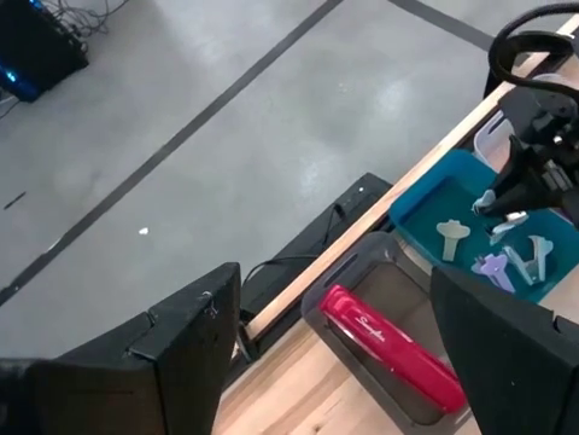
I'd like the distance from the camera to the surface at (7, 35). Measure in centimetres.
It's roughly 214.5 cm from the lens.
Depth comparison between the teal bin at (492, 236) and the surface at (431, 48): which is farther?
The surface at (431, 48) is further.
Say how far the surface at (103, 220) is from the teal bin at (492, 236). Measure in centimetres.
182.4 cm or so.
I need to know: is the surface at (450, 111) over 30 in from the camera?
Yes.
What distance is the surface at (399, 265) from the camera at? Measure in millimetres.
497 mm.
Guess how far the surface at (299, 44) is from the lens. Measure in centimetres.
I'd say 195.1 cm.
